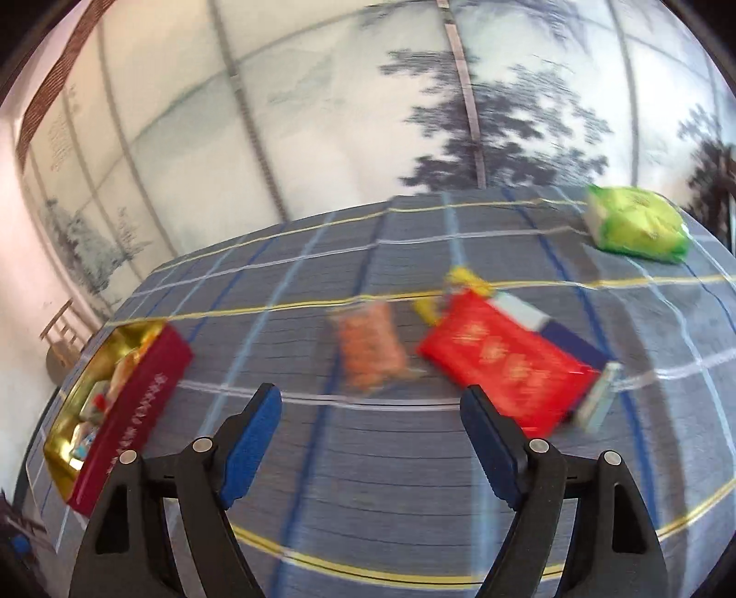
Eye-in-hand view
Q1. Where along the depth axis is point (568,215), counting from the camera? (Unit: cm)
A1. Depth: 30.6 centimeters.

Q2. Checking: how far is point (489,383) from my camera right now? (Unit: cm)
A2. Approximately 15.0 centimeters.

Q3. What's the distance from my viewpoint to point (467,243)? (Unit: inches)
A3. It's about 12.1 inches away.

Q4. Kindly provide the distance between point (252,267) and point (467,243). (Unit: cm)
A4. 31.3 centimeters or so.

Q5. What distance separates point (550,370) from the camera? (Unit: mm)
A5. Point (550,370) sits about 132 millimeters away.

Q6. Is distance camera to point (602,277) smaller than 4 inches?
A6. no

